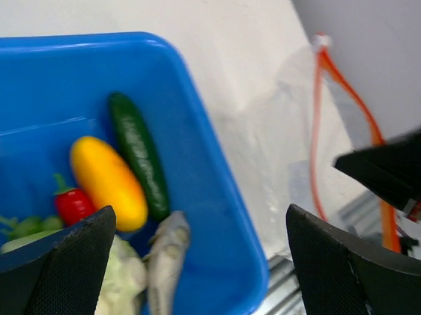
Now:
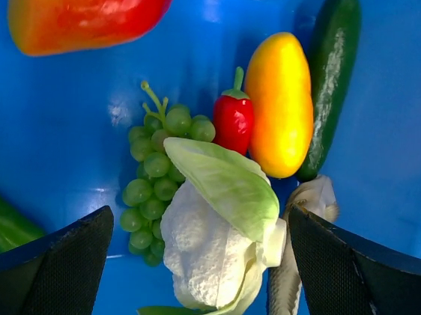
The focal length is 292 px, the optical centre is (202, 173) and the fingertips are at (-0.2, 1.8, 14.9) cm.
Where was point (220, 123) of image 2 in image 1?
[63, 214]
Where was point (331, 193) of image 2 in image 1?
[181, 220]
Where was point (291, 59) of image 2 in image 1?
[93, 150]
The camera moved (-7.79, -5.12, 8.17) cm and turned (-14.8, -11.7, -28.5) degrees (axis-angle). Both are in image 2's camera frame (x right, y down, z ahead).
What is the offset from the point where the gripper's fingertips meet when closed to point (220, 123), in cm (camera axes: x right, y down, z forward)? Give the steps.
Match in image 1: (63, 214)
Lens distortion: small
Without the rotation = (63, 214) rotated by (14.8, 11.7, 28.5) degrees = (142, 87)
Shift in x = 142 - 220 = -78 px
Pixels from centre = 142 - 202 = -60 px
Depth = (focal length × move right - pixels from centre × move ahead) / shift = (292 × (-7.79) - (-60) × 8.17) / (-78) = (-2274.68 - (-490.2)) / (-78) = -1784.48 / (-78) = 22.9 cm
Right of the camera = (x - centre x) × depth / focal length = (220 - 202) × 22.9 / 292 = 1.4 cm
Down from the camera = (y - centre y) × depth / focal length = (123 - 173) × 22.9 / 292 = -3.9 cm
Offset = (right, down, depth) - fingertips = (1.4, -3.9, 22.9) - (-0.2, 1.8, 14.9) = (1.6, -5.7, 8.0) cm
Between the fingers? no
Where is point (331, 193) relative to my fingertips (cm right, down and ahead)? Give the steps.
Match in image 1: (181, 220)
Lens distortion: small
Without the rotation = (181, 220) rotated by (14.8, 11.7, 28.5) degrees = (237, 146)
Shift in x = 237 - 331 = -94 px
Pixels from centre = 237 - 202 = 35 px
Depth = (focal length × move right - pixels from centre × move ahead) / shift = (292 × (-7.79) - 35 × 8.17) / (-94) = (-2274.68 - 285.95) / (-94) = -2560.63 / (-94) = 27.2 cm
Right of the camera = (x - centre x) × depth / focal length = (331 - 202) × 27.2 / 292 = 12.0 cm
Down from the camera = (y - centre y) × depth / focal length = (193 - 173) × 27.2 / 292 = 1.9 cm
Offset = (right, down, depth) - fingertips = (12.0, 1.9, 27.2) - (-0.2, 1.8, 14.9) = (12.2, 0.1, 12.3) cm
Between the fingers? no
